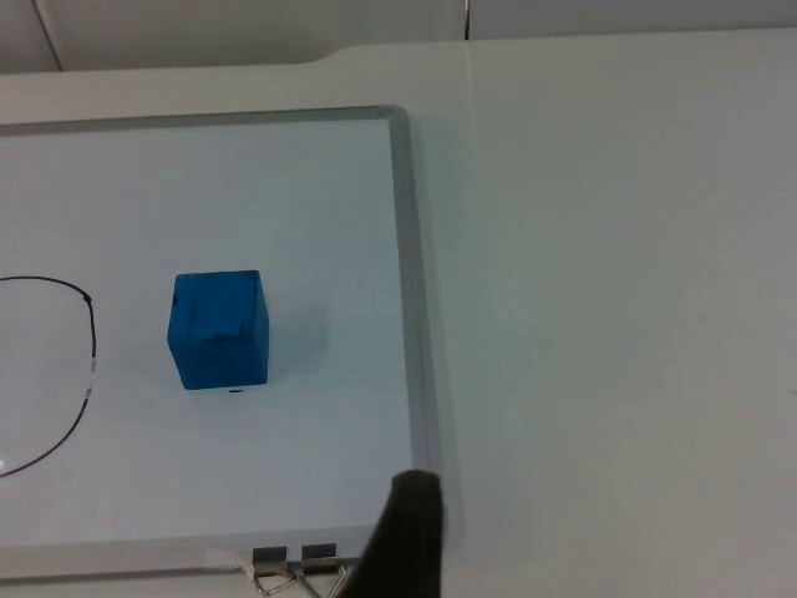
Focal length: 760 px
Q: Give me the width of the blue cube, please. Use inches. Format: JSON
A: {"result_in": 2.3}
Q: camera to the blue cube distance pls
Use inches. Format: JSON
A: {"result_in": 16.4}
